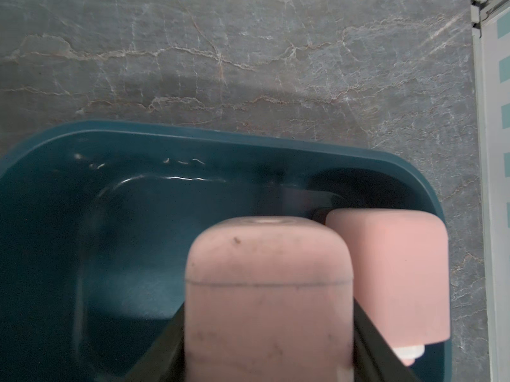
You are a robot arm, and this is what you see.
sideways and up-down end effector shift to the dark teal bin at x=88, y=211: Left 12.5 centimetres and up 0.7 centimetres.
fingertips to the dark teal bin at x=88, y=211 along approach axis: 6.1 centimetres.
